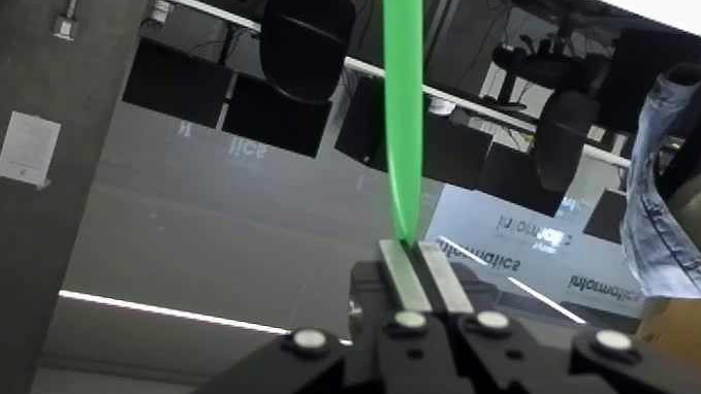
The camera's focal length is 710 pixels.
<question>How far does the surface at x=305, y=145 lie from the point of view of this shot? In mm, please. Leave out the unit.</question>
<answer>3782</answer>
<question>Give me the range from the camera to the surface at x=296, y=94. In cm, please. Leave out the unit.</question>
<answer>311.8</answer>
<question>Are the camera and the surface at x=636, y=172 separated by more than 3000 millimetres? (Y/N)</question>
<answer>N</answer>
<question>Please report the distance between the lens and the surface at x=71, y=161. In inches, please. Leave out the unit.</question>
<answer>121.4</answer>
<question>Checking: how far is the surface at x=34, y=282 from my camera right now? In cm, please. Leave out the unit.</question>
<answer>317.6</answer>
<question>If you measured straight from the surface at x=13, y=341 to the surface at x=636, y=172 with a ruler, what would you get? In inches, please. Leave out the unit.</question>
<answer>112.7</answer>
